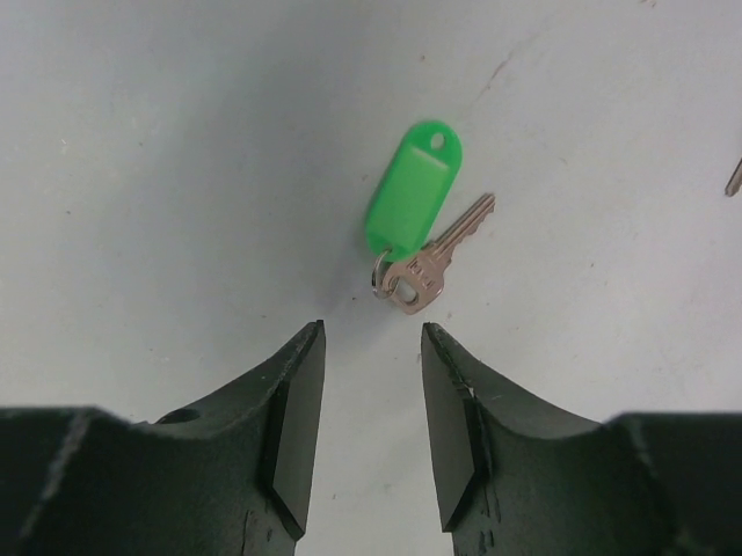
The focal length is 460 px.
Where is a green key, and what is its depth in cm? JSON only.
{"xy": [423, 168], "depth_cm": 15.1}
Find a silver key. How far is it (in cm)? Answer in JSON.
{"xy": [421, 271], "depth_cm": 16.7}
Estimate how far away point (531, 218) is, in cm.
17.8
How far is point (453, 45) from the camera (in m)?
0.143
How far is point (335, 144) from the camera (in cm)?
14.1
